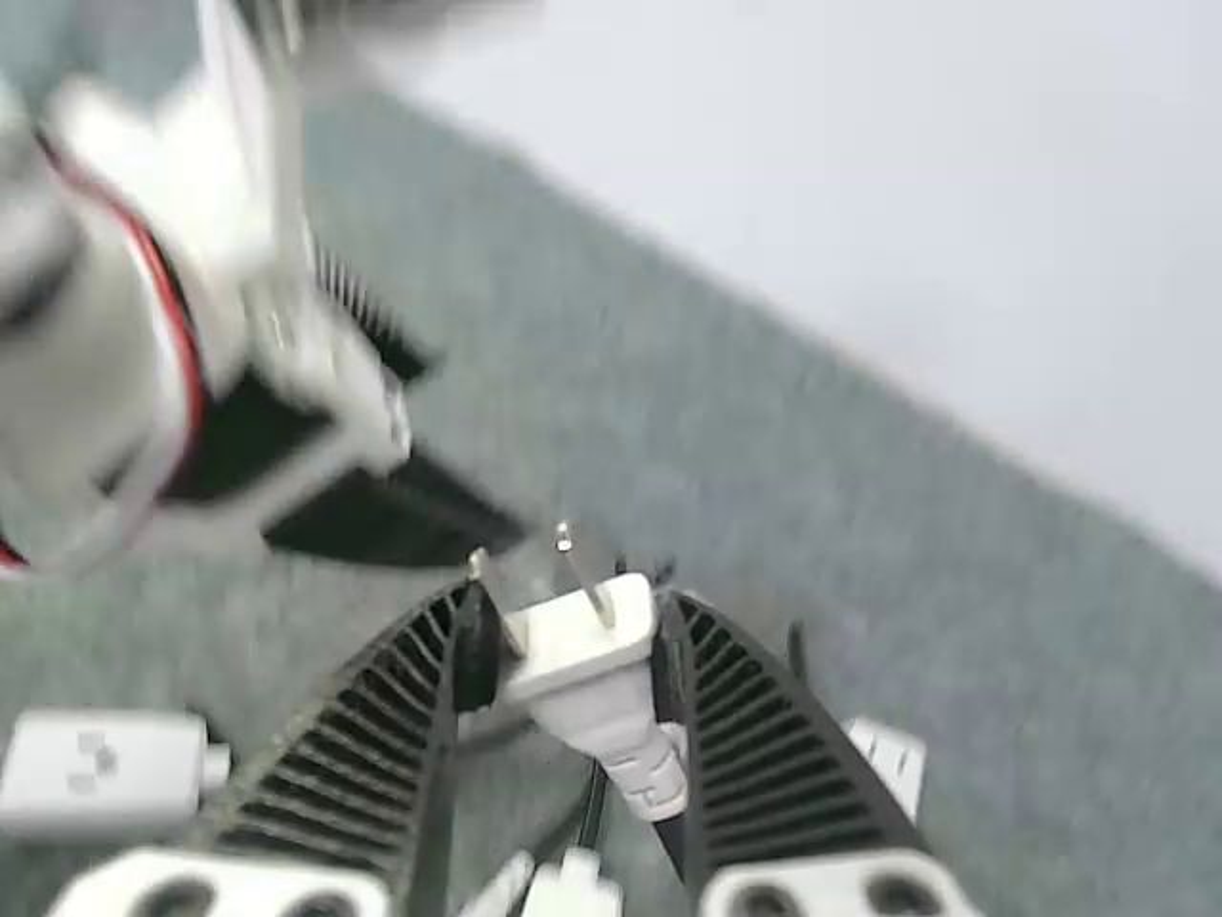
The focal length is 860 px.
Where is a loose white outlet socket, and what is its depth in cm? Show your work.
Location: (105, 767)
Opposite edges: (113, 711), (113, 833)
Span in the image = 833 − 711 = 122 px
Physical span ≈ 3.4 cm
Depth = focal length × physical span ÷ span in the image = 860 × 3.4 ÷ 122 = 24.0 cm
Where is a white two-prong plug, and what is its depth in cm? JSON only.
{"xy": [583, 669], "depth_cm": 11.5}
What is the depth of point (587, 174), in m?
0.523
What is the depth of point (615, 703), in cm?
12.4
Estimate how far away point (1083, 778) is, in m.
0.359
